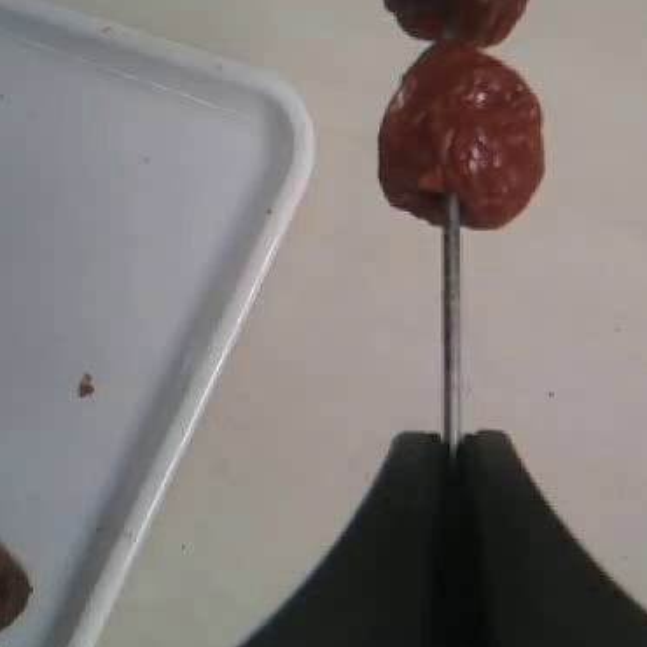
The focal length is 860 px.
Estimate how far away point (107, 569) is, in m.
0.248
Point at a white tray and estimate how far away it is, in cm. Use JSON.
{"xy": [98, 177], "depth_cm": 29.3}
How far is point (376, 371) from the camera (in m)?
0.251
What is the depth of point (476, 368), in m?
0.244
